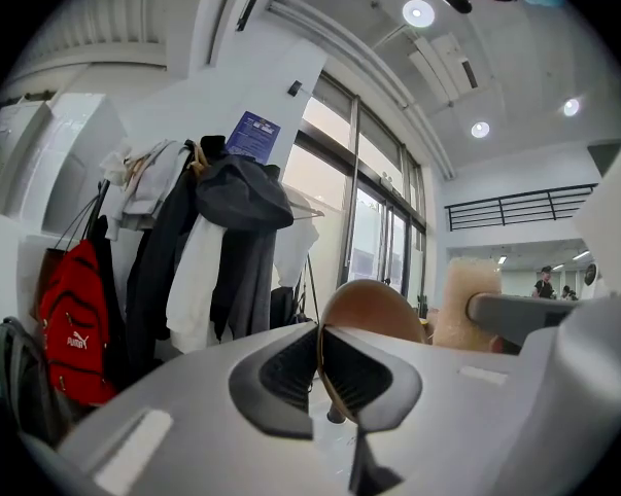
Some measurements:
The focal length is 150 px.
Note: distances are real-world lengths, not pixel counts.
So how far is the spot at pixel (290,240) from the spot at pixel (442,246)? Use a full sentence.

From the spot at pixel (290,240) to the spot at pixel (442,246) it is 14.3 feet.

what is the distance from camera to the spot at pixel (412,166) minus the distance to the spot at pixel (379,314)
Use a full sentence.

Relative to the camera, the spot at pixel (412,166) is deeper than the spot at pixel (379,314) by 11.0 feet.

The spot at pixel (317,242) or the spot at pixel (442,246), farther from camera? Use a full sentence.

Of the two, the spot at pixel (317,242) and the spot at pixel (442,246), the farther is the spot at pixel (442,246).

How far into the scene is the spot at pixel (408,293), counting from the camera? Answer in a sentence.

The distance between the camera and the spot at pixel (408,293) comes out to 8.7 feet.

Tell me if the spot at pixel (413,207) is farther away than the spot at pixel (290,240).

yes

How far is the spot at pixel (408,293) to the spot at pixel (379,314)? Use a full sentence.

Measured point to point, the spot at pixel (408,293) and the spot at pixel (379,314) are 10.7 feet apart.

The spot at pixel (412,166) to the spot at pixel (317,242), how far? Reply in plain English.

Straight-line distance, the spot at pixel (412,166) to the spot at pixel (317,242): 13.0 feet.

